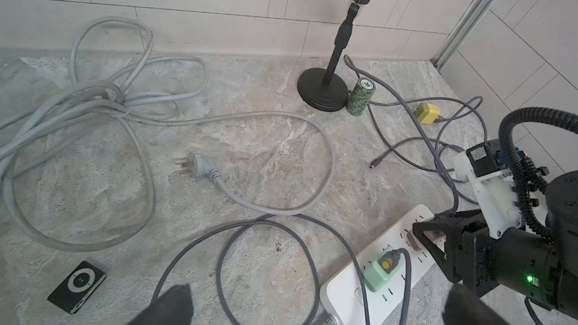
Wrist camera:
What's the lateral misalignment of the mint-green charger block at pixel column 382, row 265 relative to the jaws? Tell me briefly. 7.6 cm right.
What's the horizontal offset of the grey click wheel at pixel column 77, row 286 from the tool tip in this view? Tell me briefly. Probably 24.8 cm left.
Please estimate how far the mint-green charger block at pixel column 382, row 265 lies ahead of the gripper tips along its pointing axis. Tell me briefly. Around 15.2 cm forward.
